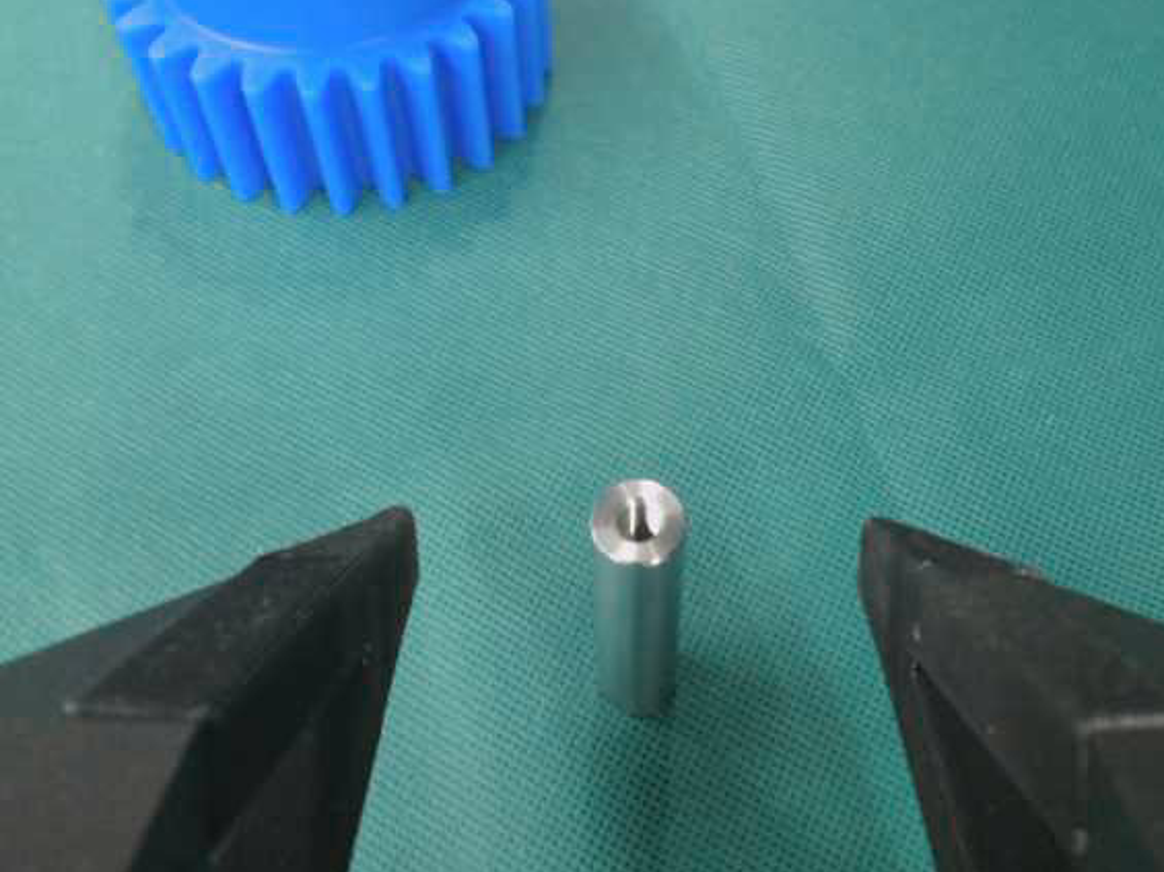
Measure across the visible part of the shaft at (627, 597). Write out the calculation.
Physical span ≈ 1.1 cm
Opposite edges: (594, 597), (678, 597)
Span in the image = 678 - 594 = 84 px
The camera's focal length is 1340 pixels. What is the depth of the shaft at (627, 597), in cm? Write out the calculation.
Depth = focal length · physical span / span in the image = 1340 · 1.1 / 84 = 17.5 cm
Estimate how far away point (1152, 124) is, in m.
0.260
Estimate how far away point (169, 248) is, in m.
0.241
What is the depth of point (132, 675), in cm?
10.1
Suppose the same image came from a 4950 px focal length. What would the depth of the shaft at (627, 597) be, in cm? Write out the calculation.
Depth = focal length · physical span / span in the image = 4950 · 1.1 / 84 = 64.8 cm
